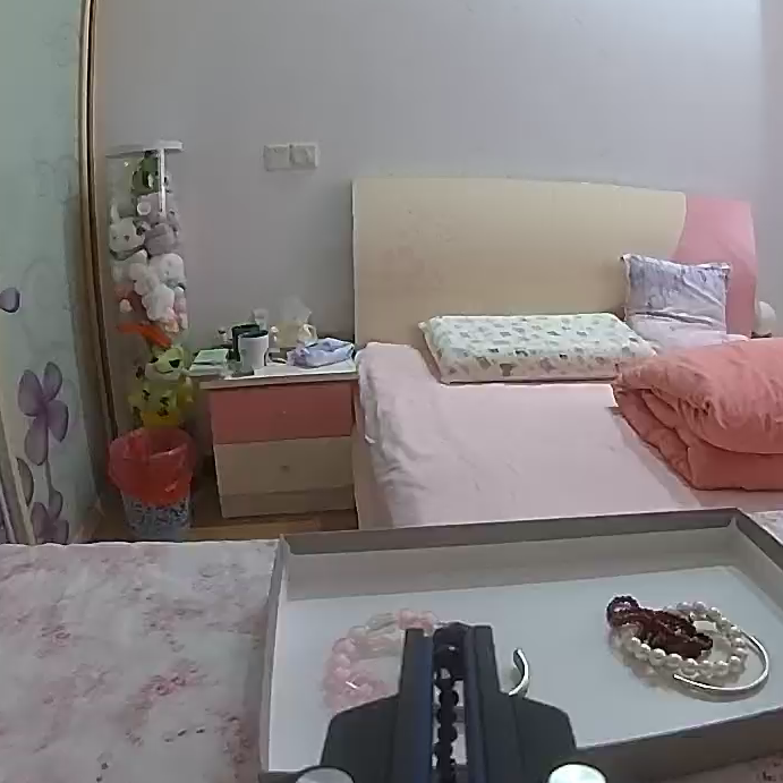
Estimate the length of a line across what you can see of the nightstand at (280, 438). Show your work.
Physical span ≈ 47.5 cm
Edges: (276, 364), (286, 514)
Span in pixels = √((286 − 276)² + (514 − 364)²) = 150 px
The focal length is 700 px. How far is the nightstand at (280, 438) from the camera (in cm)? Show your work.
Depth = focal length × physical span ÷ span in pixels = 700 × 47.5 ÷ 150 = 221.7 cm
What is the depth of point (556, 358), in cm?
196.9
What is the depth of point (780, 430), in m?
1.27
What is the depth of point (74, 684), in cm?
33.9
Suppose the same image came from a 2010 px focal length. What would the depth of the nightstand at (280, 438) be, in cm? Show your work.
Depth = focal length × physical span ÷ span in pixels = 2010 × 47.5 ÷ 150 = 636.5 cm
